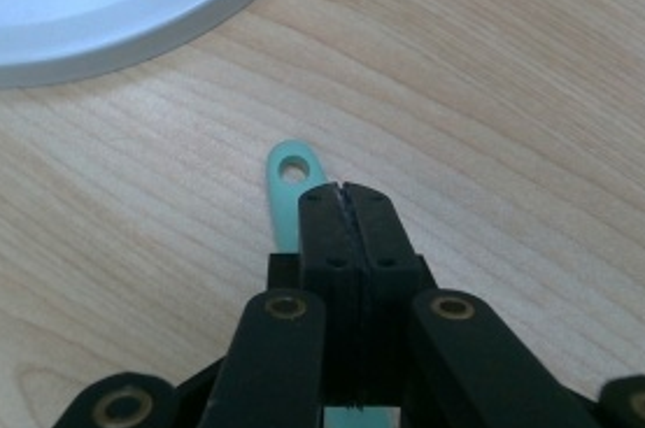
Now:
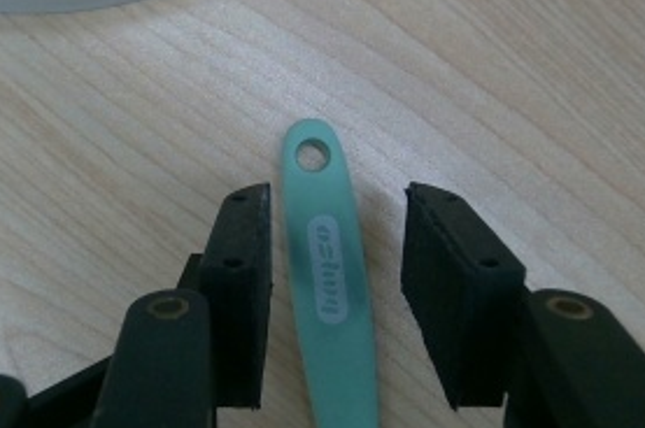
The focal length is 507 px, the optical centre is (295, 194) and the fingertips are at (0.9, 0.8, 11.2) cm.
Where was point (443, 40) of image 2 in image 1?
[396, 67]
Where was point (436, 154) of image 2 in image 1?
[405, 161]
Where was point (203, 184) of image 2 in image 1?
[199, 212]
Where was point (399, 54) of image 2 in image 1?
[360, 83]
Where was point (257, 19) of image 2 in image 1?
[235, 69]
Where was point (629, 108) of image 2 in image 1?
[570, 103]
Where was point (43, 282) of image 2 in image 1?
[54, 317]
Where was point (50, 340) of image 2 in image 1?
[61, 374]
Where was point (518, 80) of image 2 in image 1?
[467, 92]
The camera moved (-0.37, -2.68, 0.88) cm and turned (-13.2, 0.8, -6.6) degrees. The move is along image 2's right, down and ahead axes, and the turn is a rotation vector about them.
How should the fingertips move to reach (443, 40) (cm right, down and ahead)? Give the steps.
Match in image 1: (396, 67)
Lens distortion: small
With the camera's turn undone = (396, 67) rotated by (13.2, -0.8, 6.6) degrees = (419, -53)
Shift in y = -53 − 40 = -93 px
Pixels from centre = -53 − 194 = -247 px
Depth = (focal length × move down − pixels from centre × move ahead) ÷ shift = (507 × (-2.68) − (-247) × 0.88) ÷ (-93) = (-1358.76 − (-217.36)) ÷ (-93) = -1141.4 ÷ (-93) = 12.3 cm
Right of the camera = (x − centre x) × depth ÷ focal length = (443 − 295) × 12.3 ÷ 507 = 3.6 cm
Down from the camera = (y − centre y) × depth ÷ focal length = (40 − 194) × 12.3 ÷ 507 = -3.7 cm
From the fingertips = (right, down, depth) − fingertips = (3.6, -3.7, 12.3) − (0.9, 0.8, 11.2) = (2.7, -4.5, 1.1) cm
Between the fingers? no
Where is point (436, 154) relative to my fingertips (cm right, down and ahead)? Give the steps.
Match in image 1: (405, 161)
Lens distortion: small
With the camera's turn undone = (405, 161) rotated by (13.2, -0.8, 6.6) degrees = (412, 54)
Shift in y = 54 − 154 = -100 px
Pixels from centre = 54 − 194 = -140 px
Depth = (focal length × move down − pixels from centre × move ahead) ÷ shift = (507 × (-2.68) − (-140) × 0.88) ÷ (-100) = (-1358.76 − (-123.2)) ÷ (-100) = -1235.56 ÷ (-100) = 12.4 cm
Right of the camera = (x − centre x) × depth ÷ focal length = (436 − 295) × 12.4 ÷ 507 = 3.4 cm
Down from the camera = (y − centre y) × depth ÷ focal length = (154 − 194) × 12.4 ÷ 507 = -1.0 cm
From the fingertips = (right, down, depth) − fingertips = (3.4, -1.0, 12.4) − (0.9, 0.8, 11.2) = (2.5, -1.8, 1.2) cm
Between the fingers? no
